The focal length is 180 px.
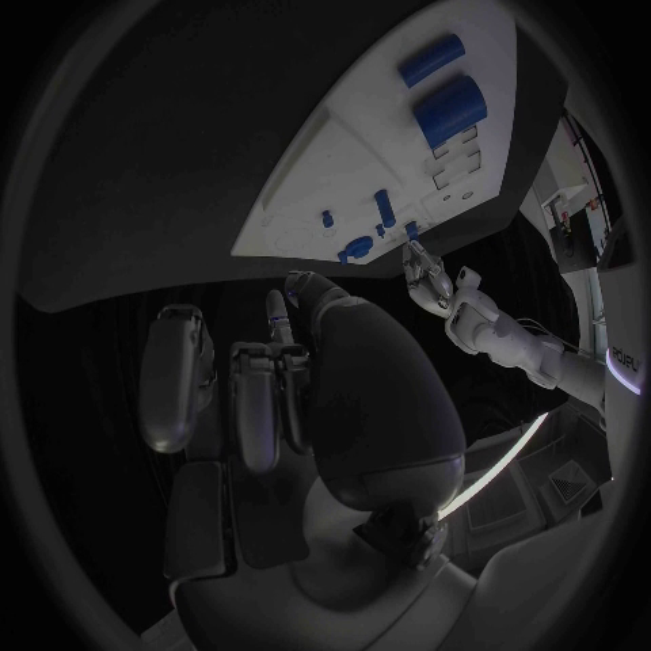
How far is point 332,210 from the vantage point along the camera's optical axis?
0.211 m

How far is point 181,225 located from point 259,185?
99 mm

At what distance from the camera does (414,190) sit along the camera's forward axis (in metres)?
0.224

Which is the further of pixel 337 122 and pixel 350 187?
pixel 350 187

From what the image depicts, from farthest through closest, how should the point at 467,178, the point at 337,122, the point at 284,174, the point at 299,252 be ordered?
the point at 299,252
the point at 467,178
the point at 284,174
the point at 337,122

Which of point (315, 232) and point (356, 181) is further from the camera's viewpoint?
point (315, 232)

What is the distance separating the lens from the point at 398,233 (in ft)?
1.188

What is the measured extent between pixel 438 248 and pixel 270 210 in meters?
0.676

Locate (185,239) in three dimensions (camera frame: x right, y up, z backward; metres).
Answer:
(-0.171, 0.086, -0.182)

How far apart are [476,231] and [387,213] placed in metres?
0.560

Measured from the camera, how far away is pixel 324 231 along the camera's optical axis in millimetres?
277

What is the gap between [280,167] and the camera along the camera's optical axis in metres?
0.141

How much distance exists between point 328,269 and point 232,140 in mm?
396

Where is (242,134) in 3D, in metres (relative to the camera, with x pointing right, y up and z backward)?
(-0.061, 0.119, -0.105)

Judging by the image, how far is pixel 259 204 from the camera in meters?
0.178

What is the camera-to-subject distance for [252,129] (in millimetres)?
104

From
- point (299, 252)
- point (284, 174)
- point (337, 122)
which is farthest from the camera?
point (299, 252)

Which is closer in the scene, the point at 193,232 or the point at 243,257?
the point at 193,232

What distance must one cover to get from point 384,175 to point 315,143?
3.71 inches

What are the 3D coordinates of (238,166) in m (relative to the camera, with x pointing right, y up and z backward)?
(-0.074, 0.114, -0.129)

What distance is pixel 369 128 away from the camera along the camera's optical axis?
0.121m

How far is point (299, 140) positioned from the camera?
0.120 metres

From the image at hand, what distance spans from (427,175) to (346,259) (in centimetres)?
22.2
